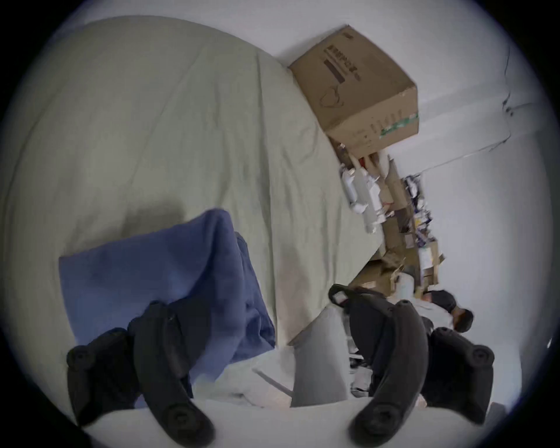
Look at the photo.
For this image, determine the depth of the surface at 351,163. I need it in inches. 33.2 in
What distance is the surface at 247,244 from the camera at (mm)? 239 mm
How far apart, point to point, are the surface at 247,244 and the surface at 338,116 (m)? 0.717 m
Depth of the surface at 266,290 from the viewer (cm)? 24.3 cm
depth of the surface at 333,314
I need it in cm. 34.3 cm
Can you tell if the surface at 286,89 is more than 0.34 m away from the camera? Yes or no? Yes
